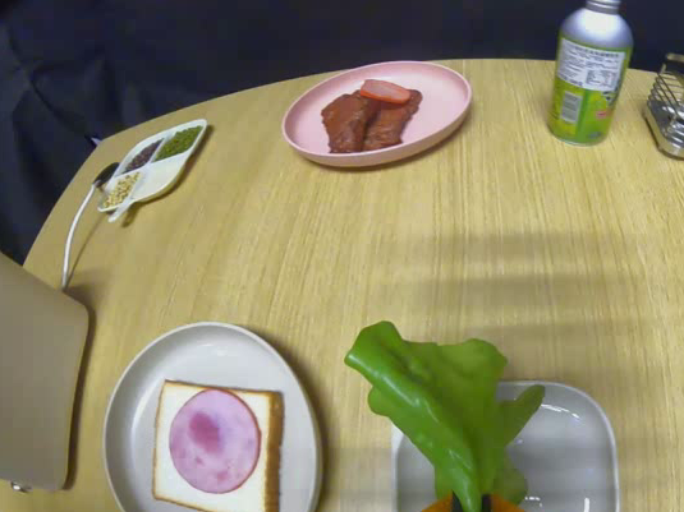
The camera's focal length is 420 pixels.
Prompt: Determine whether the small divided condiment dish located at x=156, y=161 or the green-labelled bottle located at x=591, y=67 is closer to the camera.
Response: green-labelled bottle

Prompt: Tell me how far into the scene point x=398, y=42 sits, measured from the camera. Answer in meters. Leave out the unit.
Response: 0.604

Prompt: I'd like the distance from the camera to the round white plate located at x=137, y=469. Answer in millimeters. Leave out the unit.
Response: 281

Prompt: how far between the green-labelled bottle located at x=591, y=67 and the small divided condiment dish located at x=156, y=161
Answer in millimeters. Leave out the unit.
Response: 534

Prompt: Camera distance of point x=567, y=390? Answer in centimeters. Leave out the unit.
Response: 21.6

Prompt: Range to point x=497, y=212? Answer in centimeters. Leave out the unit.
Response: 33.2

